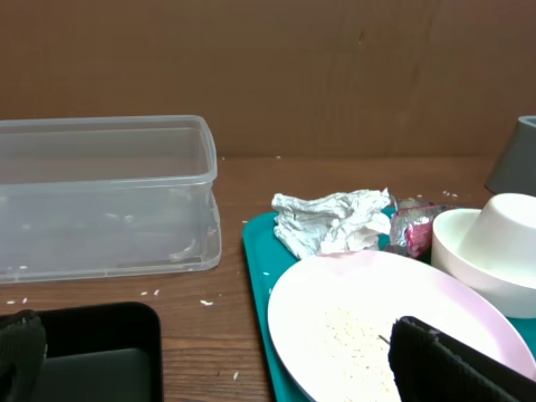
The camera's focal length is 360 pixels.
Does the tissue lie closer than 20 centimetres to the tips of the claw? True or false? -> False
